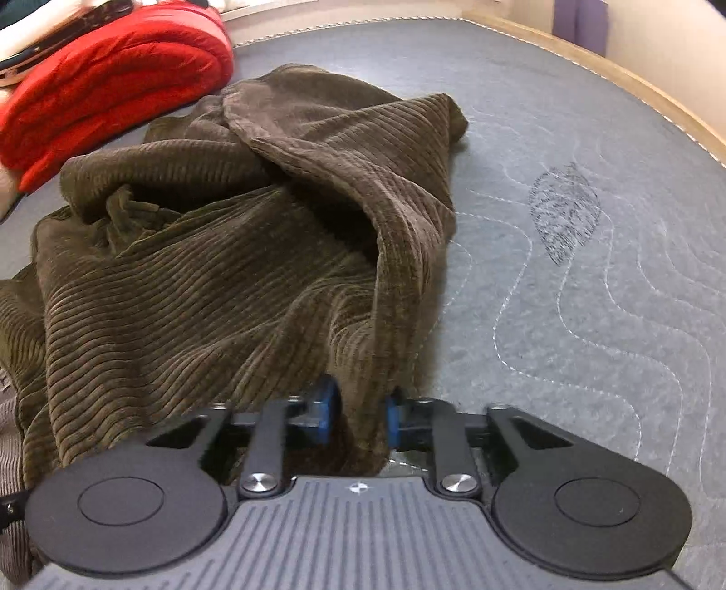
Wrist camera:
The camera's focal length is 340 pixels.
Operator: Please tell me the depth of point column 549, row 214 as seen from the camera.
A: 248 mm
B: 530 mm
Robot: A
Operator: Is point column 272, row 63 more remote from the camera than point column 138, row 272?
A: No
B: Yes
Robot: B
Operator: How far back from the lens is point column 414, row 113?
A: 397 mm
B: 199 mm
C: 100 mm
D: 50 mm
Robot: B
